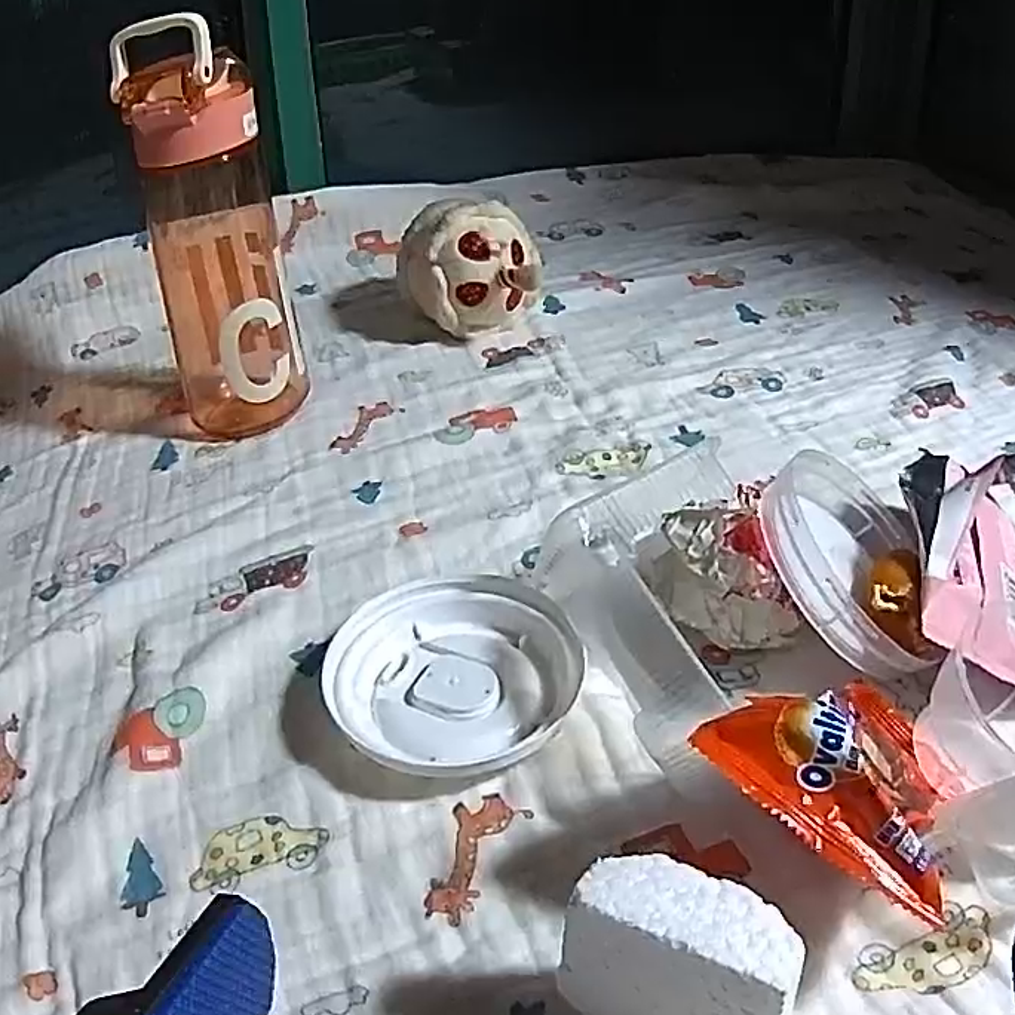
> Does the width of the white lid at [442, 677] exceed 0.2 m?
no
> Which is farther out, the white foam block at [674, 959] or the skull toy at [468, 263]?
The skull toy lies farther out.
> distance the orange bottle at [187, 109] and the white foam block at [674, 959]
My estimate is 0.411 m.
